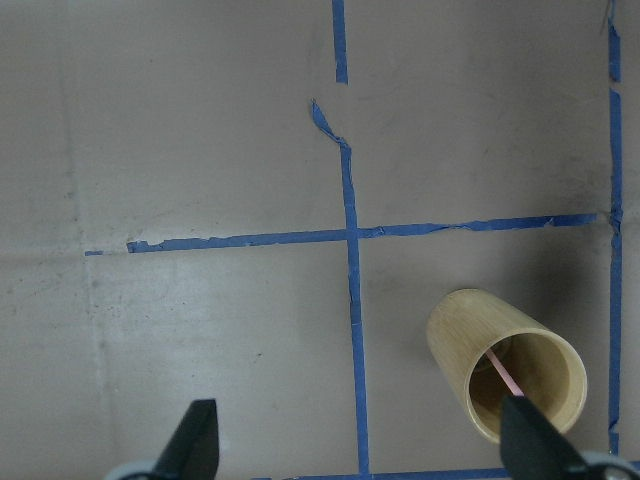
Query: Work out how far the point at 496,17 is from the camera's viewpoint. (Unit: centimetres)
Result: 39.7 centimetres
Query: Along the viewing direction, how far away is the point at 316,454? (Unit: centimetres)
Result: 44.5 centimetres
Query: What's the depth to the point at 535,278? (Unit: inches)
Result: 16.6 inches
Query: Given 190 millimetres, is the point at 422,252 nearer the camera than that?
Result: No
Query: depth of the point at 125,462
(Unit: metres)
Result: 0.452 metres
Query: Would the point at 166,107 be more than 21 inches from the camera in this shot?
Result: No
